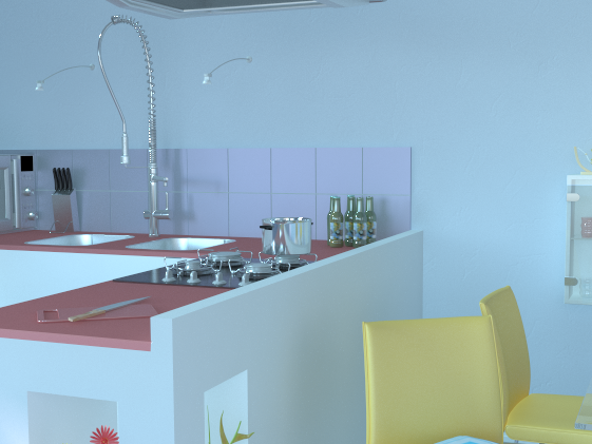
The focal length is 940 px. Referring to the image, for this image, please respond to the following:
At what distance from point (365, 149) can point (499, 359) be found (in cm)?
133

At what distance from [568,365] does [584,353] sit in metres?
0.07

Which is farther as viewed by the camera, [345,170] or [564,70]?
[345,170]

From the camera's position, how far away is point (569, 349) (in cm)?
347

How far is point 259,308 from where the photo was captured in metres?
2.21

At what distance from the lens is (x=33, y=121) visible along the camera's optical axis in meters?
4.29

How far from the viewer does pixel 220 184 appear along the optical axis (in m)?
3.93

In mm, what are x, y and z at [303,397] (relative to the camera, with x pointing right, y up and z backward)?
(19, -467, -2489)

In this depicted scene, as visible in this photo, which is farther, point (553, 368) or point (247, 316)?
point (553, 368)

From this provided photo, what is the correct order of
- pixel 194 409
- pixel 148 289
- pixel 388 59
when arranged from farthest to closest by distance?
pixel 388 59
pixel 148 289
pixel 194 409

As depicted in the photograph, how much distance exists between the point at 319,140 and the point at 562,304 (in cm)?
113

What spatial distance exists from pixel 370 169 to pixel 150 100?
971 millimetres

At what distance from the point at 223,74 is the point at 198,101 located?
0.53ft

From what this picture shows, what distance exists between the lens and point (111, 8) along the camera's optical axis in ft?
13.4

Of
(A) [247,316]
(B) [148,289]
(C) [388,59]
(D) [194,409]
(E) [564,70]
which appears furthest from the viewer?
(C) [388,59]

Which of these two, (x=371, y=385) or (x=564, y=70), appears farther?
(x=564, y=70)

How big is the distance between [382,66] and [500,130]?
1.70 feet

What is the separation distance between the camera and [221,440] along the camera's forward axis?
7.20 ft

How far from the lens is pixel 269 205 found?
386 cm

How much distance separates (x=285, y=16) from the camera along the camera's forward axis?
3781mm

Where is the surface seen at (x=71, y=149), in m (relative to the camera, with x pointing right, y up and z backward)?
(-1.02, 0.33, -4.22)

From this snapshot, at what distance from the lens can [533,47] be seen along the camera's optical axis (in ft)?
11.3

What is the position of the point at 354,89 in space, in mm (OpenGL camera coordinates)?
(227, 522, -3698)
